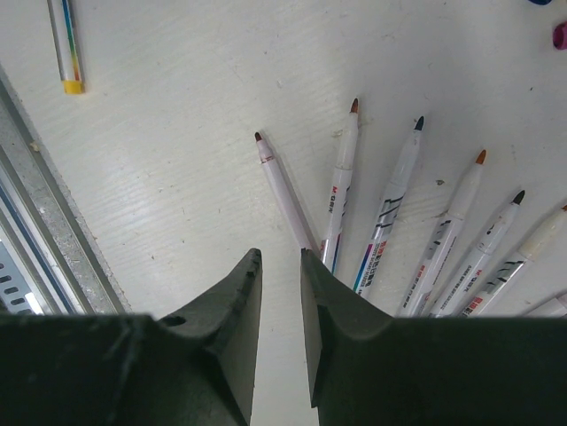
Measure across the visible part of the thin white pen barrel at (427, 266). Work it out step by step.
True span: about 1.1 cm
Opposite edges: (420, 263), (439, 272)
Span in pixels = sqrt((439 - 420)^2 + (272 - 263)^2) = 21 px
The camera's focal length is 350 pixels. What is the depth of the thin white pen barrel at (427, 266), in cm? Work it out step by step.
Depth = focal length * true span / span in pixels = 350 * 1.1 / 21 = 18.3 cm
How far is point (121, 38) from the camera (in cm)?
19.8
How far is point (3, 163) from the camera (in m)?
0.250
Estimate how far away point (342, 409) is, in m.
0.065
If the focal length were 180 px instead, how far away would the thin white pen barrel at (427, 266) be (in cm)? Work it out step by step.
Depth = focal length * true span / span in pixels = 180 * 1.1 / 21 = 9.4 cm
